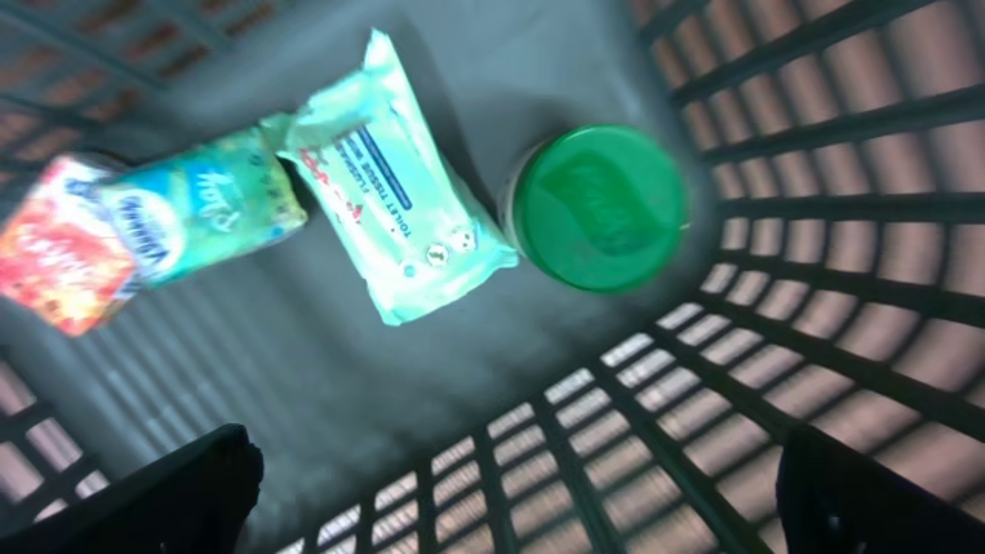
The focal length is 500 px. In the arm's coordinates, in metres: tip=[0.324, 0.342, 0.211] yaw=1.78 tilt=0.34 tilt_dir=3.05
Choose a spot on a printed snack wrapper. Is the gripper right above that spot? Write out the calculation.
Printed snack wrapper: at (203, 206)
Going straight down, the gripper lands at: (458, 299)
Error right in the image ≈ -0.115 m
Error up in the image ≈ 0.047 m
Image right, in the arm's axes = (cos(yaw), sin(yaw)) = (cos(1.78), sin(1.78)) = (-0.208, 0.978)
Image up, in the arm's axes = (-sin(yaw), cos(yaw)) = (-0.978, -0.208)
Move = error right × image right + error up × image up = -0.115 × (-0.208, 0.978) + 0.047 × (-0.978, -0.208) = (-0.022, -0.122) m
Target = tip + move = (0.324, 0.342) + (-0.022, -0.122) = (0.302, 0.220) m
Length of the move = √((-0.022)² + (-0.122)²) = 0.124 m
Lined up (within 0.02 m)? 0.124 ≥ 0.02, so no
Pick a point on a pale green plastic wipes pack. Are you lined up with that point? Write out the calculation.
Pale green plastic wipes pack: at (422, 239)
Going straight down, the gripper lands at: (458, 299)
Error right in the image ≈ -0.019 m
Error up in the image ≈ 0.032 m
Image right, in the arm's axes = (cos(yaw), sin(yaw)) = (cos(1.78), sin(1.78)) = (-0.208, 0.978)
Image up, in the arm's axes = (-sin(yaw), cos(yaw)) = (-0.978, -0.208)
Move = error right × image right + error up × image up = -0.019 × (-0.208, 0.978) + 0.032 × (-0.978, -0.208) = (-0.027, -0.025) m
Target = tip + move = (0.324, 0.342) + (-0.027, -0.025) = (0.297, 0.317) m
Length of the move = √((-0.027)² + (-0.025)²) = 0.037 m
Lined up (within 0.02 m)? 0.037 ≥ 0.02, so no
